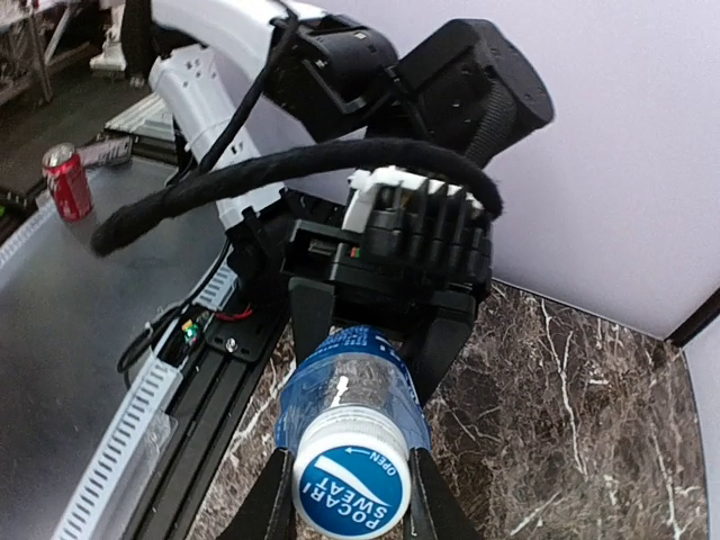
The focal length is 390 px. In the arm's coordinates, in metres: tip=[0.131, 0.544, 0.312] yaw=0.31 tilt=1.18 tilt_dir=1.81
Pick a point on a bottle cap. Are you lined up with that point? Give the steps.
Bottle cap: at (351, 471)
Where the gripper would land if it went straight down: (350, 466)
Offset right in the image ≈ -0.003 m
Offset up in the image ≈ -0.005 m
Image right, in the arm's axes = (cos(yaw), sin(yaw)) = (cos(0.31), sin(0.31)) = (0.952, 0.305)
Image up, in the arm's axes = (-sin(yaw), cos(yaw)) = (-0.305, 0.952)
Move = offset right × image right + offset up × image up = -0.003 × (0.952, 0.305) + (-0.005) × (-0.305, 0.952) = (-0.001, -0.006) m
Goal = tip + move = (0.131, 0.544) + (-0.001, -0.006) = (0.130, 0.538) m
Length of the move = √((-0.001)² + (-0.006)²) = 0.006 m
Lined up (within 0.02 m)? 0.006 < 0.02, so yes
